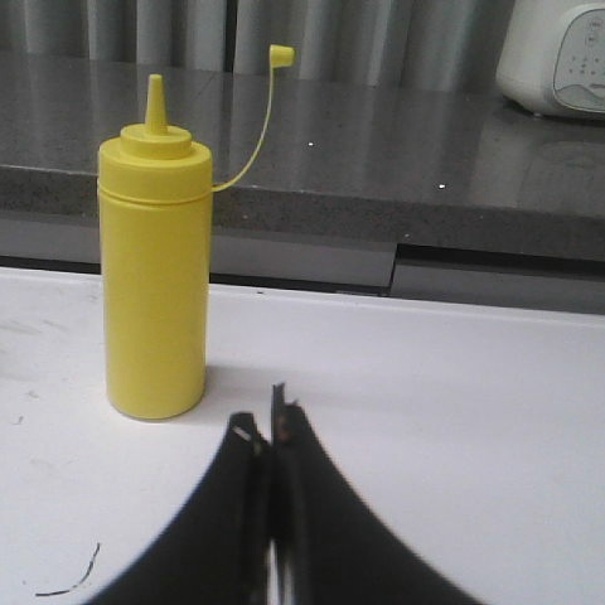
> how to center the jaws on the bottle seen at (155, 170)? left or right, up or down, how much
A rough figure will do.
I'd say 0.06 meters left and 0.02 meters up.
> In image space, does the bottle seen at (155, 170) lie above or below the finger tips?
In the image, the bottle seen at (155, 170) is above the finger tips.
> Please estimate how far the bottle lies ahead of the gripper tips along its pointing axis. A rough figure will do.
Around 0.21 meters forward.
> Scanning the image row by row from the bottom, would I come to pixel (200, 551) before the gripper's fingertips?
Yes.
